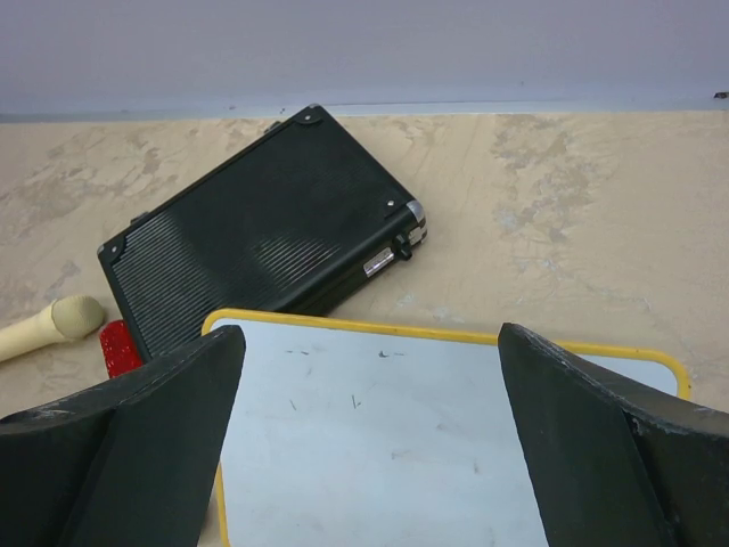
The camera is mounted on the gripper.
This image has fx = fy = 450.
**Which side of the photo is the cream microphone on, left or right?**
left

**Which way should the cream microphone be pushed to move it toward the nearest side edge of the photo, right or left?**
left

